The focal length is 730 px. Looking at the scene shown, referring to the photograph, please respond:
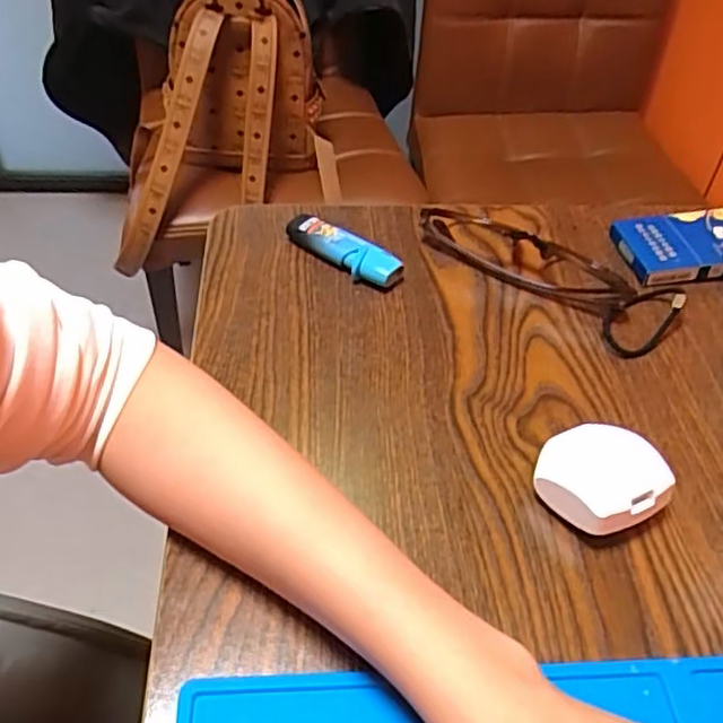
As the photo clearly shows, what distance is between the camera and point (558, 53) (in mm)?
1244

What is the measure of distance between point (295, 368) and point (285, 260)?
10.1cm

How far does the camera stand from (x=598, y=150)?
120.3 cm

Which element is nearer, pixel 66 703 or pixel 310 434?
pixel 310 434

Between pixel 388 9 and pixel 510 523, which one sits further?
pixel 388 9

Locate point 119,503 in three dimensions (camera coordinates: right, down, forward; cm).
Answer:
(-41.4, 24.2, 124.5)

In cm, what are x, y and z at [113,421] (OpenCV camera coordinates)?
(-10.6, 2.6, 31.2)

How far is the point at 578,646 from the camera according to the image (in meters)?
0.30

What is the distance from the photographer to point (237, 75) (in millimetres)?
1009

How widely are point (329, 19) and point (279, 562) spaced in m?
1.15

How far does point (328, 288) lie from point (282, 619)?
21.6 centimetres

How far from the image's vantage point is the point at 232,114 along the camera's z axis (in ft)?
3.47

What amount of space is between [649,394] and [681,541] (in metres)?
0.09

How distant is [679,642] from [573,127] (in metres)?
1.08

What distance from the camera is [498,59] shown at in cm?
126.9

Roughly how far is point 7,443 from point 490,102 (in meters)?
1.26

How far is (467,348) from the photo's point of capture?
41.9 cm

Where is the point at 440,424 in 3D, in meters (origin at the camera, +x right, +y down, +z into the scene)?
(0.041, 0.033, 0.378)

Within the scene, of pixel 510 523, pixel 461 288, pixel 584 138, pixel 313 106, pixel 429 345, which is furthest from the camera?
pixel 584 138

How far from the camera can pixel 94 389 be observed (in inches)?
11.92

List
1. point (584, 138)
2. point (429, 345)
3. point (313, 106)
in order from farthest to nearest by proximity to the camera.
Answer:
1. point (584, 138)
2. point (313, 106)
3. point (429, 345)

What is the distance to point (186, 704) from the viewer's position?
27.3 cm

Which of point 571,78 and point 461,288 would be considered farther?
point 571,78
